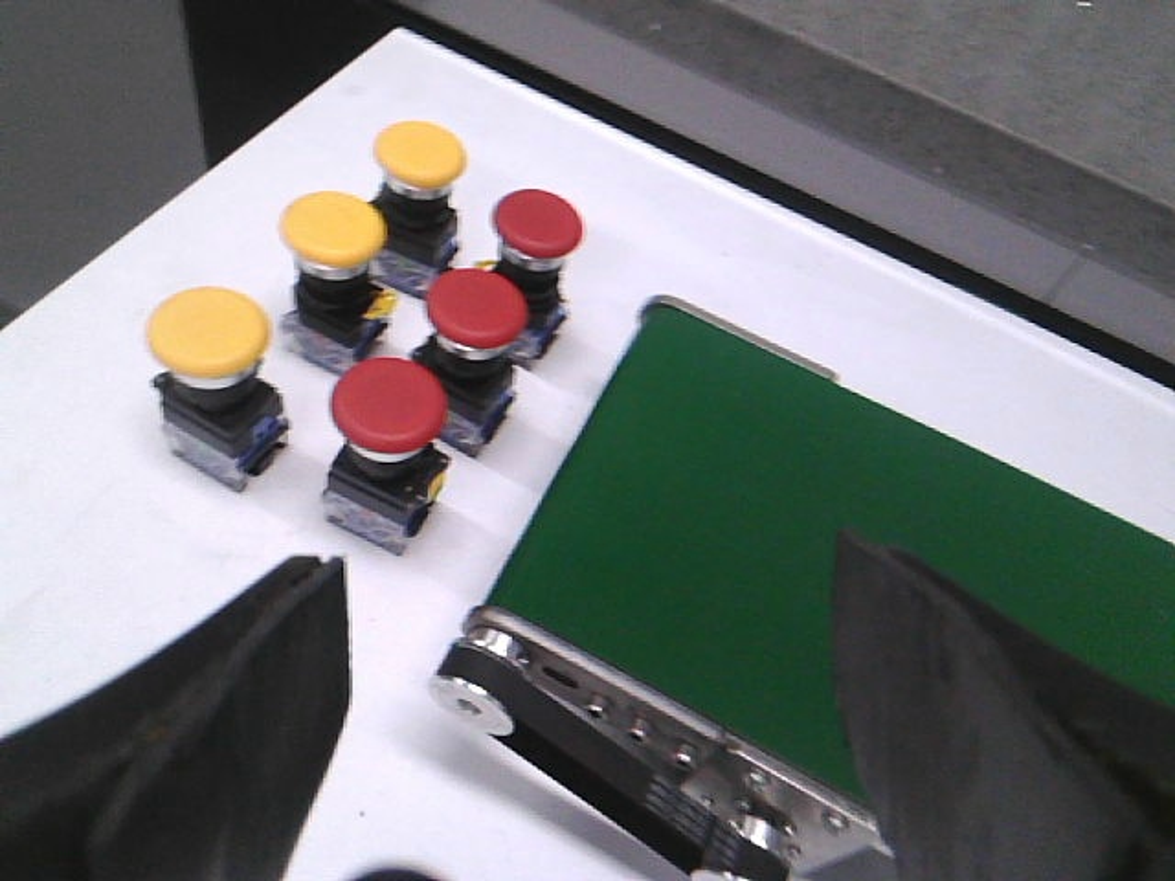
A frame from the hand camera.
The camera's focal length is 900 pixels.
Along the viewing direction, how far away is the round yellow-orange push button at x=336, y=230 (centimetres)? 34.1 centimetres
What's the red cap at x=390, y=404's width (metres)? 0.037 metres
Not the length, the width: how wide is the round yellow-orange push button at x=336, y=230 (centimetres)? 3.9 centimetres
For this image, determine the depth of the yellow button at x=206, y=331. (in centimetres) 30.0 centimetres
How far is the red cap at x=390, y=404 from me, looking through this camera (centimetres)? 29.7 centimetres
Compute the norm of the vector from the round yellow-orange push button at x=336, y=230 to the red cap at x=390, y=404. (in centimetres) 8.5 centimetres
